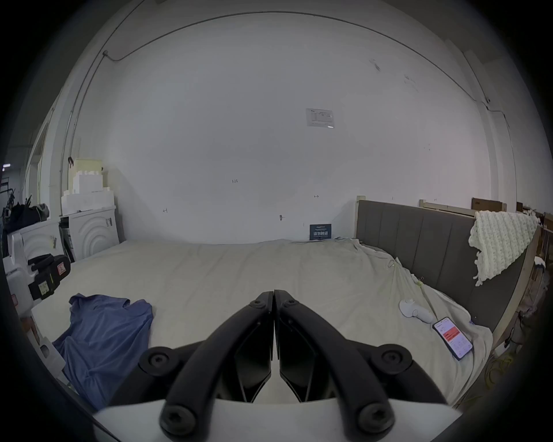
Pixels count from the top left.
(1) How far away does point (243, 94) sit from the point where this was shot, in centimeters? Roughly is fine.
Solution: Roughly 104 cm.
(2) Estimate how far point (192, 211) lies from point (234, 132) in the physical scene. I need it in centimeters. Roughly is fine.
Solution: Around 70 cm.
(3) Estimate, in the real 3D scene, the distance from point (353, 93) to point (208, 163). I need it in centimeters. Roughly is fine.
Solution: 137 cm
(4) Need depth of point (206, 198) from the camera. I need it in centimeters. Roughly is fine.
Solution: Around 118 cm.
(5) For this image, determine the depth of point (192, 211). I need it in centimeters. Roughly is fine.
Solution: 119 cm or so.
